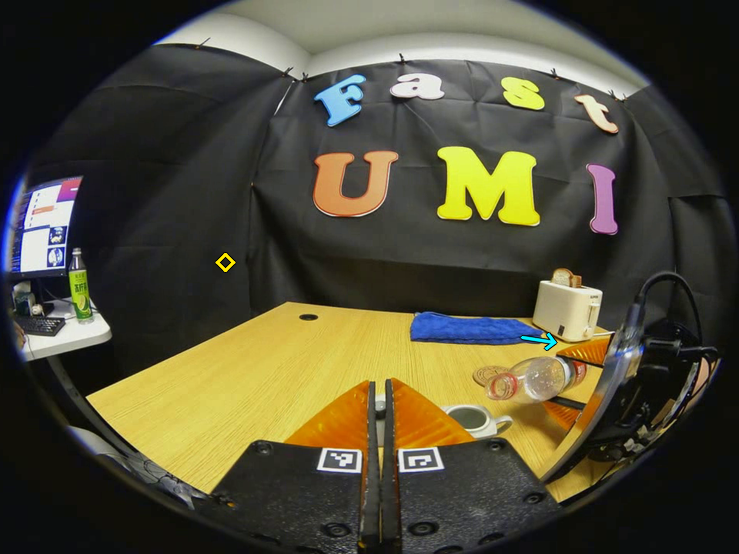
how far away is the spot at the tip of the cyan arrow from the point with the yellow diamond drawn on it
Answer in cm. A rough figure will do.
110 centimeters.
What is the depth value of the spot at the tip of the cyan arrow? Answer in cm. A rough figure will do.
48 centimeters.
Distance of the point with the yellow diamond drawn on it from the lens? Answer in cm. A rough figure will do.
81 centimeters.
